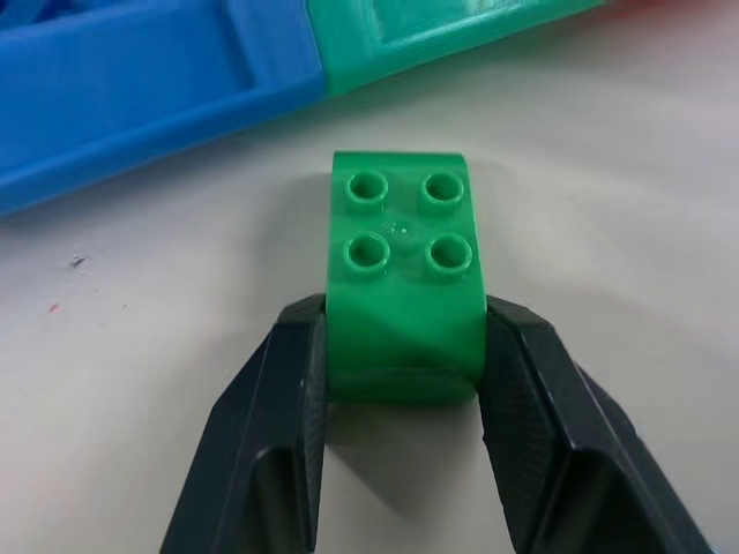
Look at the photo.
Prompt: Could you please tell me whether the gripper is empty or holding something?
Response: Holding something

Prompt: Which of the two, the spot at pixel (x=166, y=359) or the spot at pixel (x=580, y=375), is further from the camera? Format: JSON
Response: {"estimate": "spot at pixel (x=166, y=359)"}

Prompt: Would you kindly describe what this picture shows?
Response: A dark two-fingered gripper holds a green toy brick with four round studs above a pale surface, with blue and green plastic pieces behind it.

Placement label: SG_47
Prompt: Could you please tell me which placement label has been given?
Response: The placement label given is SG_47.

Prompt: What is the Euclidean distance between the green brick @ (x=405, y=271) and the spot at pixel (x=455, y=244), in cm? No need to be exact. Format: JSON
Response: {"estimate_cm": 1}

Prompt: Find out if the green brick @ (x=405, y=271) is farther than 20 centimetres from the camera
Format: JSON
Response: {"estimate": false}

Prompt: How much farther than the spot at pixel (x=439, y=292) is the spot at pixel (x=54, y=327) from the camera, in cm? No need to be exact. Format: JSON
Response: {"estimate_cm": 3}

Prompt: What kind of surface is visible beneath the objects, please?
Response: The objects are over a plain, whitish surface with a few small specks on it.

